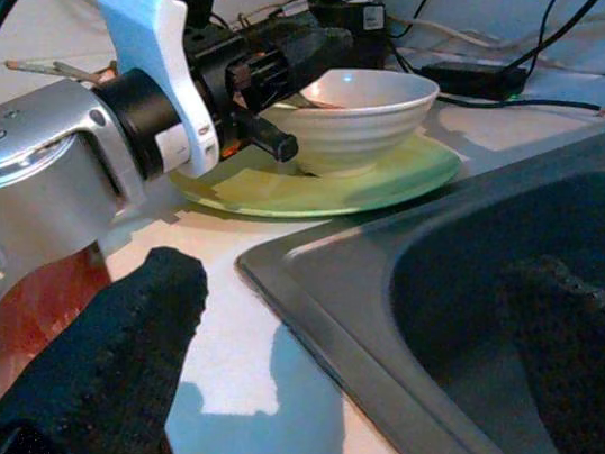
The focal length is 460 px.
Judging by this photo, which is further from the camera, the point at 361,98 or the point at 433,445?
the point at 361,98

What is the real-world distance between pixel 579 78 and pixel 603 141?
0.134 metres

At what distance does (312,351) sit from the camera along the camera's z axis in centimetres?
19.7

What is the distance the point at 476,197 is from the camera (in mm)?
326

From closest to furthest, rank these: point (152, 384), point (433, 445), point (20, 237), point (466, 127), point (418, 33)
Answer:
point (152, 384)
point (433, 445)
point (20, 237)
point (466, 127)
point (418, 33)

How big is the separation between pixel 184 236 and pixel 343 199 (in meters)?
0.109

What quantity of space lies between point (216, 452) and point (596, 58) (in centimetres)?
54.1

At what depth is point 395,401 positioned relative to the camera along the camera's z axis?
6.69 inches

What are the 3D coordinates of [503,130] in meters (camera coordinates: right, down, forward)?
(0.204, -0.098, 0.450)

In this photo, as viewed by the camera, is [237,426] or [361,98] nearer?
[237,426]

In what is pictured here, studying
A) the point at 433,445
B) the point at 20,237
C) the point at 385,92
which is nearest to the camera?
the point at 433,445

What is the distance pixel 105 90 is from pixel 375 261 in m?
0.163

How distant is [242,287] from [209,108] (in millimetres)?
95

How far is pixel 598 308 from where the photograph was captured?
0.070 metres

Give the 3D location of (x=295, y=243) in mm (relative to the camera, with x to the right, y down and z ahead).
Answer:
(-4, 10, 276)

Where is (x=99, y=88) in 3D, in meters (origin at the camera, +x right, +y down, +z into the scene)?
(-0.093, -0.064, 0.212)

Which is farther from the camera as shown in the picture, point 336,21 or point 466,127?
point 336,21

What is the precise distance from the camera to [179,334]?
0.292 ft

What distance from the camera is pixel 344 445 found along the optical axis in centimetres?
15.5

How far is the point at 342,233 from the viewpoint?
28.3 cm

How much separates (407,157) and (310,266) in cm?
16.3

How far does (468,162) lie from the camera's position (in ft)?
1.258

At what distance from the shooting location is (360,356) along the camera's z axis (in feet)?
0.632
